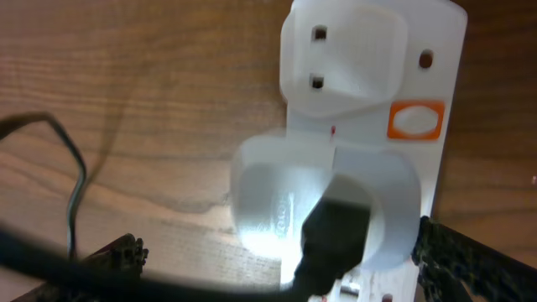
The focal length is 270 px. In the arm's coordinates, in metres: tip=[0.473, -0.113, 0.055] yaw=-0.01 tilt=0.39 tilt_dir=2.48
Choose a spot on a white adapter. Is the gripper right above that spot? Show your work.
White adapter: at (273, 195)
Spot straight below the gripper: (272, 238)
Gap right in the picture ~ 0.002 m
Gap up in the picture ~ 0.018 m
Picture right, in the arm's axes = (cos(yaw), sin(yaw)) = (cos(-0.01), sin(-0.01)) = (1.000, -0.010)
Picture up, in the arm's axes = (-sin(yaw), cos(yaw)) = (0.010, 1.000)
Move = gap right * picture right + gap up * picture up = 0.002 * (1.000, -0.010) + 0.018 * (0.010, 1.000) = (0.002, 0.018) m
Target = tip + move = (0.473, -0.113) + (0.002, 0.018) = (0.475, -0.095) m
Distance to move = sqrt(0.002**2 + 0.018**2) = 0.018 m
Lined up (within 0.02 m)? 0.018 < 0.02, so yes
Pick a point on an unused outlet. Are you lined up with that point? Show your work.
Unused outlet: at (347, 50)
Spot straight below the gripper: (272, 238)
Gap right in the picture ~ 0.022 m
Gap up in the picture ~ 0.069 m
Picture right, in the arm's axes = (cos(yaw), sin(yaw)) = (cos(-0.01), sin(-0.01)) = (1.000, -0.010)
Picture up, in the arm's axes = (-sin(yaw), cos(yaw)) = (0.010, 1.000)
Move = gap right * picture right + gap up * picture up = 0.022 * (1.000, -0.010) + 0.069 * (0.010, 1.000) = (0.023, 0.069) m
Target = tip + move = (0.473, -0.113) + (0.023, 0.069) = (0.496, -0.044) m
Distance to move = sqrt(0.023**2 + 0.069**2) = 0.073 m
Lined up (within 0.02 m)? 0.073 >= 0.02, so no
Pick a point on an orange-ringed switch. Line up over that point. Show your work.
Orange-ringed switch: at (415, 119)
Spot straight below the gripper: (272, 238)
Gap right in the picture ~ 0.049 m
Gap up in the picture ~ 0.043 m
Picture right, in the arm's axes = (cos(yaw), sin(yaw)) = (cos(-0.01), sin(-0.01)) = (1.000, -0.010)
Picture up, in the arm's axes = (-sin(yaw), cos(yaw)) = (0.010, 1.000)
Move = gap right * picture right + gap up * picture up = 0.049 * (1.000, -0.010) + 0.043 * (0.010, 1.000) = (0.049, 0.043) m
Target = tip + move = (0.473, -0.113) + (0.049, 0.043) = (0.522, -0.070) m
Distance to move = sqrt(0.049**2 + 0.043**2) = 0.065 m
Lined up to begin with (within 0.02 m)? 0.065 >= 0.02, so no
